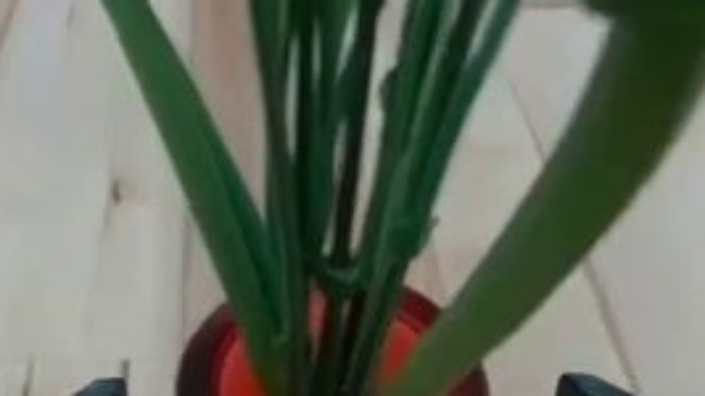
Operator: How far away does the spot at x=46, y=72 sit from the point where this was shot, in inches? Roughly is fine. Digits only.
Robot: 13
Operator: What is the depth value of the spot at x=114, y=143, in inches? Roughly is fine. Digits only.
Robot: 12
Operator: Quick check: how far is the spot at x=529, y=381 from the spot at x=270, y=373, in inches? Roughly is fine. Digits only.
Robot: 6
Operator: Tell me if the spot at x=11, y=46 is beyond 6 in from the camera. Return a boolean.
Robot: true
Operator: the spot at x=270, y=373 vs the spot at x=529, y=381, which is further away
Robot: spot at x=529, y=381
